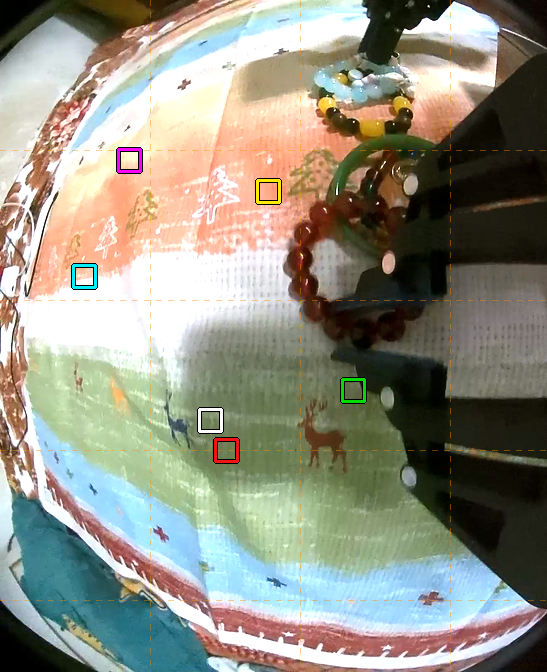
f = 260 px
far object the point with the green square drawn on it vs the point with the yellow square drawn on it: The point with the yellow square drawn on it
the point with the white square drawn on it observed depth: 5.1in
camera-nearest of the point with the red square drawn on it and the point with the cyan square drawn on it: The point with the red square drawn on it
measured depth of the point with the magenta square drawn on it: 7.6in
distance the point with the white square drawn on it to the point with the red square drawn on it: 0.7in
